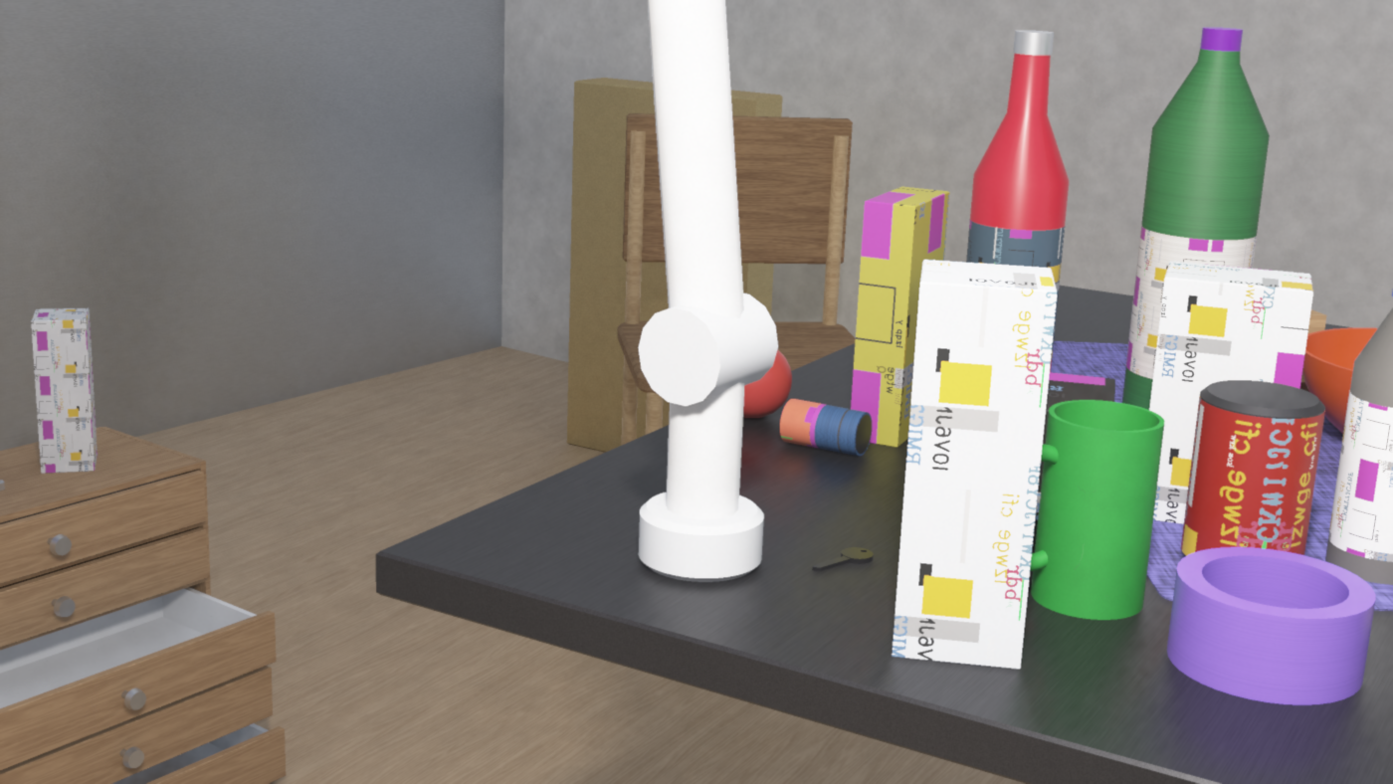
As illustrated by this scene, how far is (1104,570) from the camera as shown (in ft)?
3.22

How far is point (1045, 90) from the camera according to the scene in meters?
1.35

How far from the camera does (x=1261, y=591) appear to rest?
3.177 feet

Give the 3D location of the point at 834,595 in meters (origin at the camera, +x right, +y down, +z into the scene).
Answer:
(0.081, 0.119, 1.009)

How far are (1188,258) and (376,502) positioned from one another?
251.1 centimetres

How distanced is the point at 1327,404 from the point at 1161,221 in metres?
0.19

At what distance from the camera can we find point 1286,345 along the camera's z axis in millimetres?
1102

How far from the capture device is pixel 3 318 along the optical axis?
362.3cm

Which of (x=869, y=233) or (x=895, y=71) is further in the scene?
(x=895, y=71)

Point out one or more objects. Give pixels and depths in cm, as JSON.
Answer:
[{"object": "box", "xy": [893, 302], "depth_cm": 127.1}]

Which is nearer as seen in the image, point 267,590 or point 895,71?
point 267,590

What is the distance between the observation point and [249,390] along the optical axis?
4190mm

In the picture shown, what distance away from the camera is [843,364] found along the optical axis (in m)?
1.53

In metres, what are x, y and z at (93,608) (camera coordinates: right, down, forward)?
(-0.810, 0.291, 2.313)

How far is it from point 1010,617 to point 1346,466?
0.29 m

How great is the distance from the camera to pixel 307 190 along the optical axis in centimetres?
421.6

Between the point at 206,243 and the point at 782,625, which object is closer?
the point at 782,625

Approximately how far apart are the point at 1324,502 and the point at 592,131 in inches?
108.65
